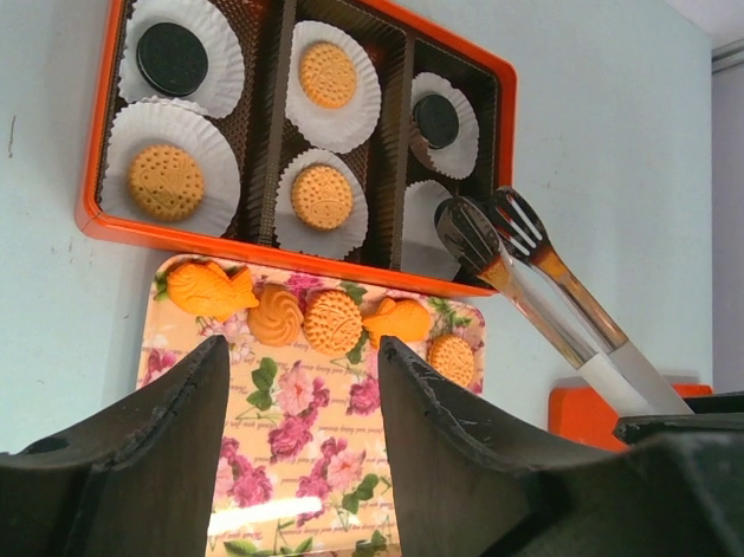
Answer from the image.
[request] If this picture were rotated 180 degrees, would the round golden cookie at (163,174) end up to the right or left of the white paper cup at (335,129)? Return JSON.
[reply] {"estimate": "right"}
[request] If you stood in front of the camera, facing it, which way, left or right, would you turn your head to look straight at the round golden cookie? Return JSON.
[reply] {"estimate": "right"}
